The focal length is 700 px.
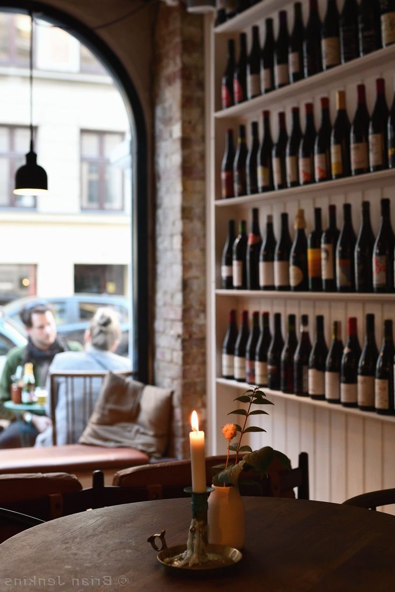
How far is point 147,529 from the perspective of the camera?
1626 millimetres

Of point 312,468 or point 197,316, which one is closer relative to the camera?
point 312,468

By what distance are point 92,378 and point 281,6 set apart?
2.37 metres

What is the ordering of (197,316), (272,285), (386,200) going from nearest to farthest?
(386,200), (272,285), (197,316)

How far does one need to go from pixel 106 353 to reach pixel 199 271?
35.1 inches

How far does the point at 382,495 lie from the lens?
6.74 ft

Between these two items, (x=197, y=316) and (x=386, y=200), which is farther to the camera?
(x=197, y=316)

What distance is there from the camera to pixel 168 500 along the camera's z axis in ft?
6.16

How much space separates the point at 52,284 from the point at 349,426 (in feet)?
7.47

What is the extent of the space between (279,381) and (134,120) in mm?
2147

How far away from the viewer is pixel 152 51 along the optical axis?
4.51 metres

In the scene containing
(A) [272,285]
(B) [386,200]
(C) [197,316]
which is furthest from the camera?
(C) [197,316]

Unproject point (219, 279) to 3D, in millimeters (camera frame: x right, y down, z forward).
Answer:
(113, -85, 3648)

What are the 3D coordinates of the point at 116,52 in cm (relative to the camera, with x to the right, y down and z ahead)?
(-52, -154, 444)

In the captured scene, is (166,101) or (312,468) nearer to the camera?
(312,468)

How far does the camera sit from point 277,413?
136 inches

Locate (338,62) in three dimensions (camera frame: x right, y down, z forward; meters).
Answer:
(0.58, -0.95, 2.86)

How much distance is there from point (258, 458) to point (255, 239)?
2.12m

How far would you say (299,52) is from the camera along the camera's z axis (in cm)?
309

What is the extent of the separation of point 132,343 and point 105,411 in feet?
1.98

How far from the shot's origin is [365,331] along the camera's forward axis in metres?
2.87

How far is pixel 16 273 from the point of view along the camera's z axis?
14.5 feet

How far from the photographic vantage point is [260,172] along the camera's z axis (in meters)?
3.31
